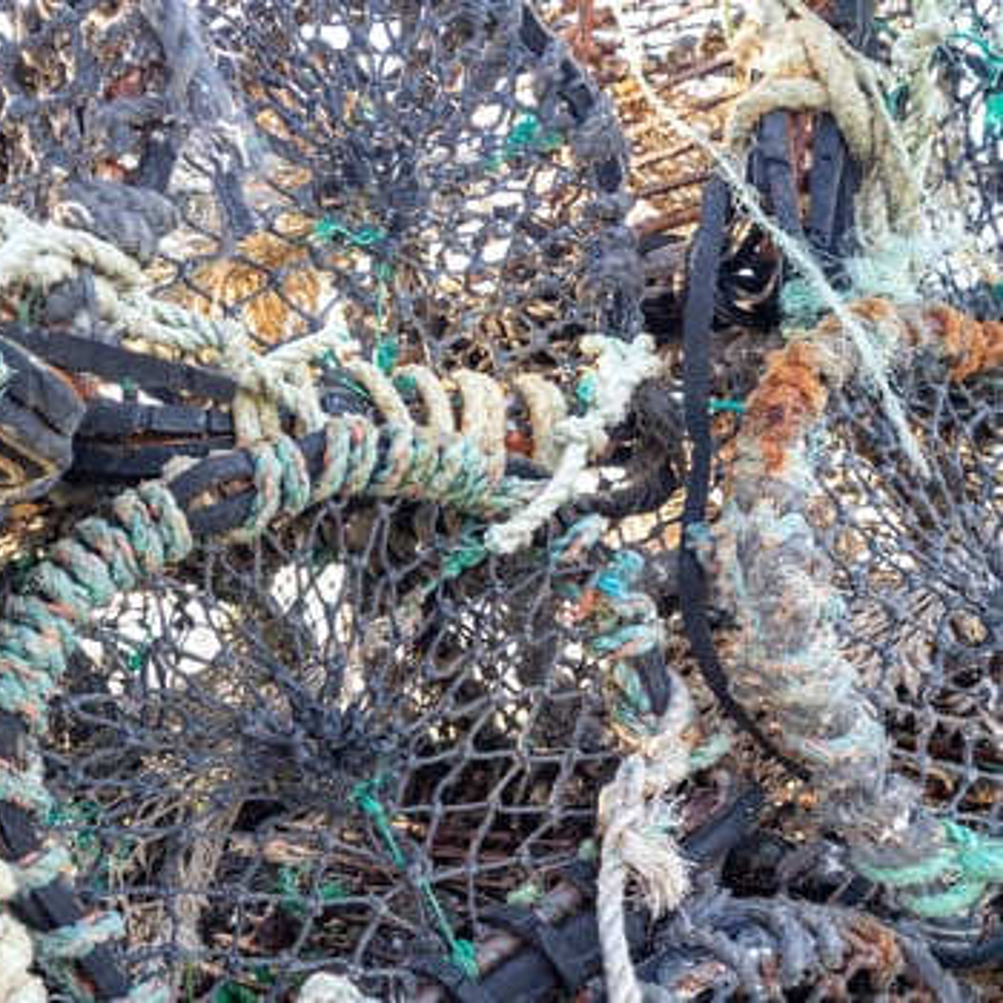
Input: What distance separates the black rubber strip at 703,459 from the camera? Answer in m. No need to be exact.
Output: 1.3
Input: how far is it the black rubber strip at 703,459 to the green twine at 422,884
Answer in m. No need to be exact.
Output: 0.3
